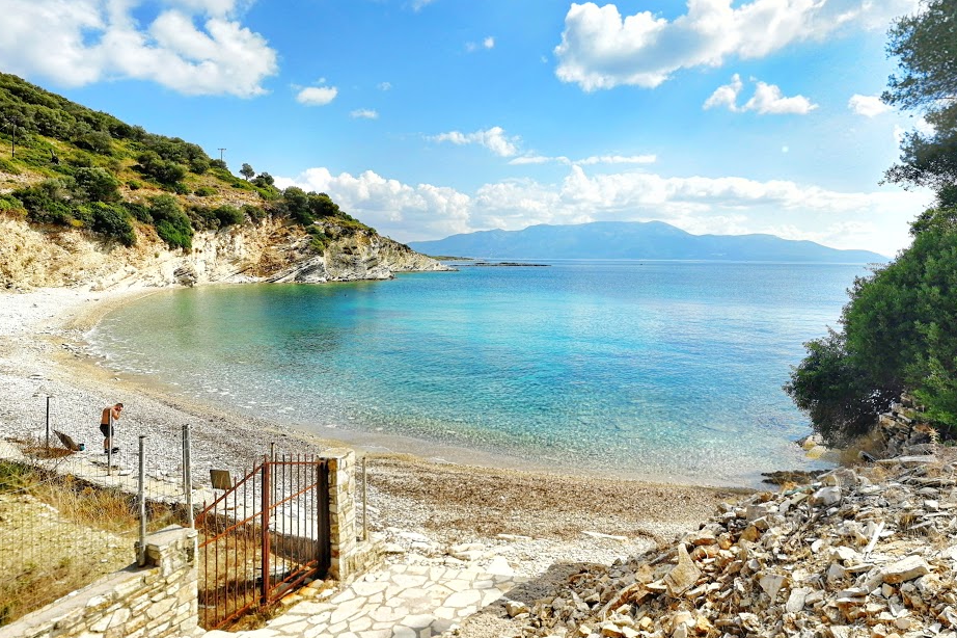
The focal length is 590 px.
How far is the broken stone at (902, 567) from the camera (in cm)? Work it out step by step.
Edge pixels: (881, 579), (926, 561)
Real size ≈ 31.4 cm
Size in the image = √((926 - 881)² + (579 - 561)²) = 48 px
Depth = focal length × real size / size in the image = 590 × 31.4 / 48 = 386.0 cm
